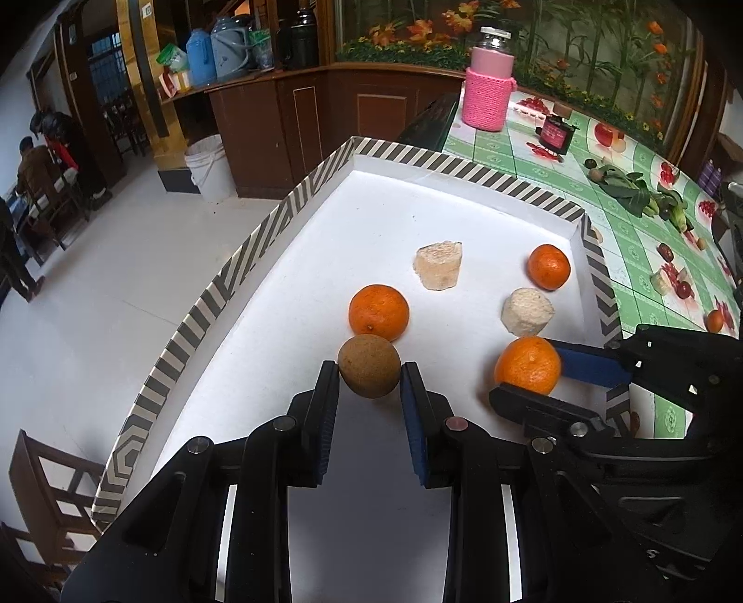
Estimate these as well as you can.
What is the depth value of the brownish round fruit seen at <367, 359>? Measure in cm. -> ~11.4 cm
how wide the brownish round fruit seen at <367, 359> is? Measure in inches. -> ~1.0 in
